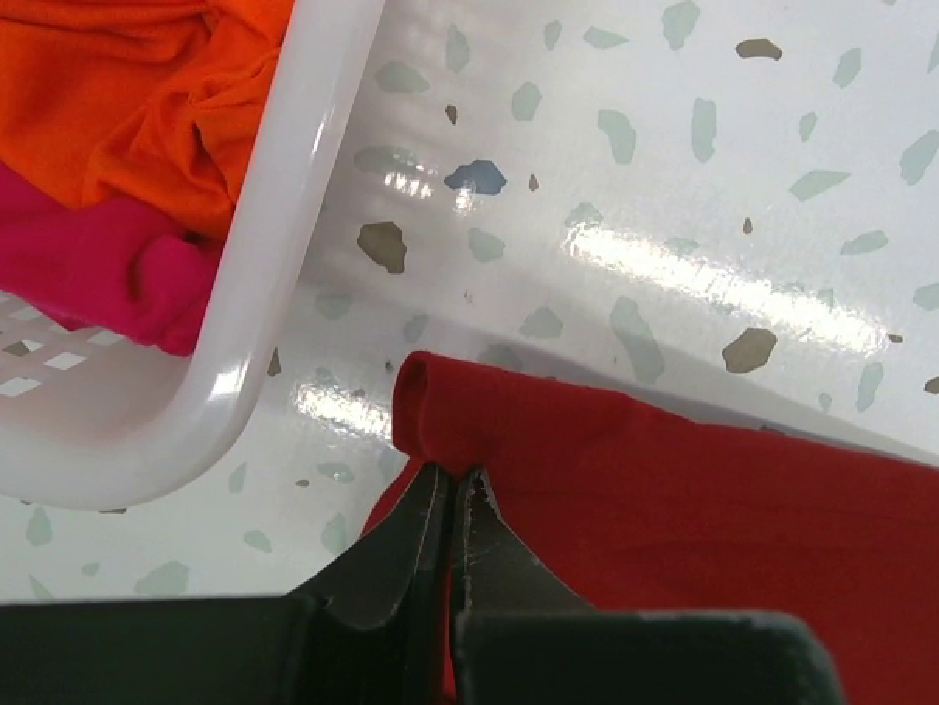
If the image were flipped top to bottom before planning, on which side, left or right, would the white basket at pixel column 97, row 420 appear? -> Left
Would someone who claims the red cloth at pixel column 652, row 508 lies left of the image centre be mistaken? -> Yes
